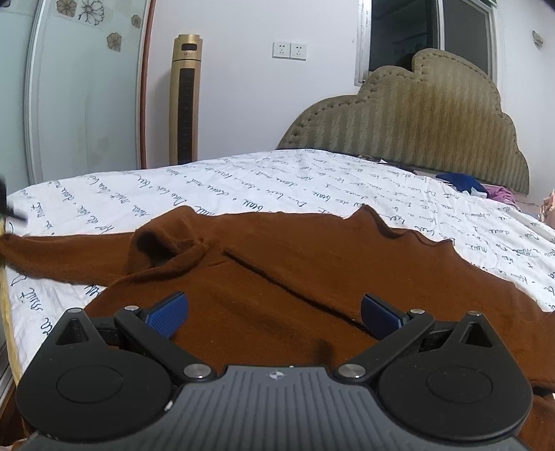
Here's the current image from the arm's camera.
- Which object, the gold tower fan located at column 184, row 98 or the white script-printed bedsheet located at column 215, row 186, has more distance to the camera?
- the gold tower fan
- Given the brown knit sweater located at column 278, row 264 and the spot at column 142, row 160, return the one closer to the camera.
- the brown knit sweater located at column 278, row 264
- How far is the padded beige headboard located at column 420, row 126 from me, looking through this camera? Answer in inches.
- 48.0 in
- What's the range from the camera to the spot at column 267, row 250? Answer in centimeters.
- 26.6 cm
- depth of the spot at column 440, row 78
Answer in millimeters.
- 1105 mm
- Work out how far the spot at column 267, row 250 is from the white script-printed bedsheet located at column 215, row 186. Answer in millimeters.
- 233 mm
